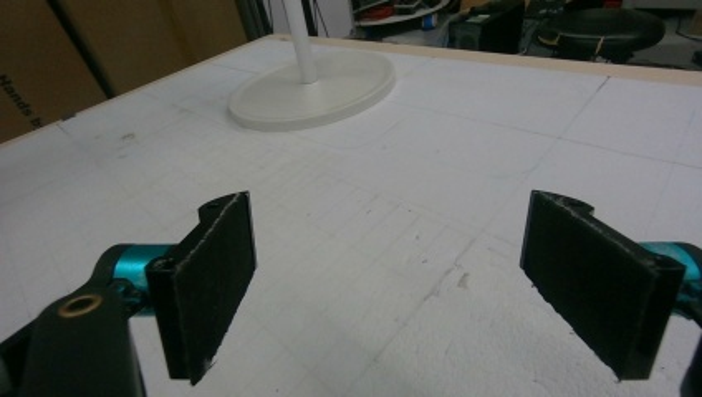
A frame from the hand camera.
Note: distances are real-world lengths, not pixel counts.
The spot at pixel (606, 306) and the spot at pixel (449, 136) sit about 25.2 cm from each other.
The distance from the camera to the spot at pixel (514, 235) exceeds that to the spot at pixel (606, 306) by 14.0 cm.
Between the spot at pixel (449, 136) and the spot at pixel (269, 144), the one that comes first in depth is the spot at pixel (449, 136).
